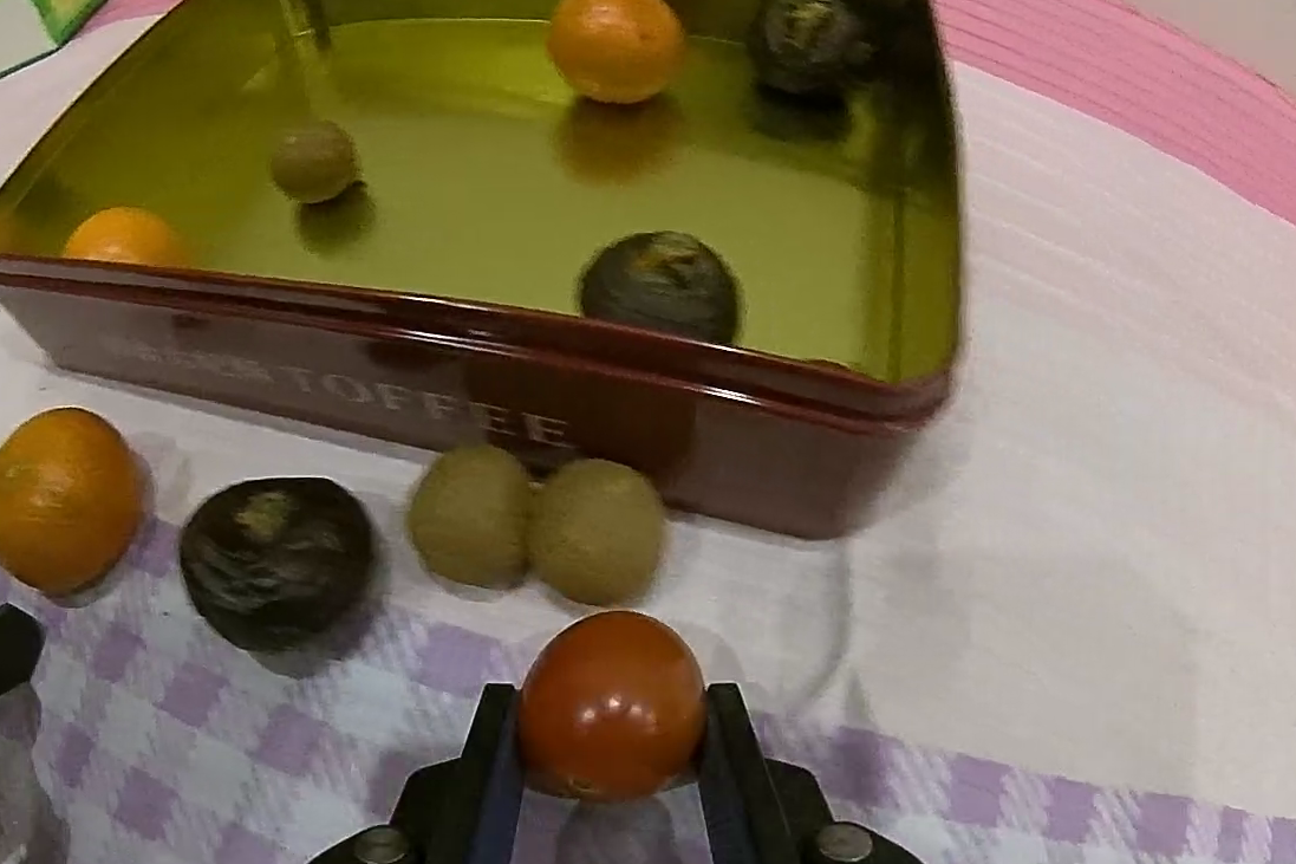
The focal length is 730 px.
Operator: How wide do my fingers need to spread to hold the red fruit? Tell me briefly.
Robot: About 2.8 cm, judging by the image.
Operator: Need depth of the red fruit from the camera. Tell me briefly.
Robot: I'd estimate 10.3 cm.
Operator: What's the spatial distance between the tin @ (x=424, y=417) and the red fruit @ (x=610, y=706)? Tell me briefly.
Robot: ~6.7 cm
